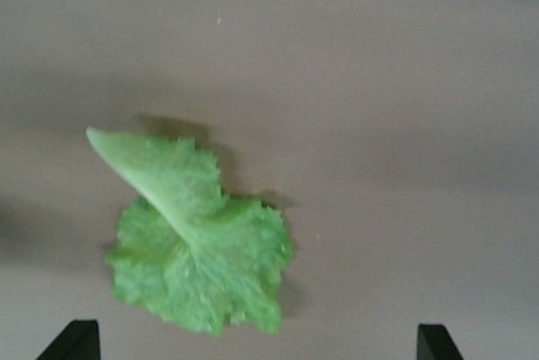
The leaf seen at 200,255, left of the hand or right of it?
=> left
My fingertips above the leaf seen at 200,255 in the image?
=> no
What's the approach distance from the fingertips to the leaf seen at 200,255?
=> 0.158 metres
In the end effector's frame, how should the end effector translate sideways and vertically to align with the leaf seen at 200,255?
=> 0.046 metres left / 0.029 metres down
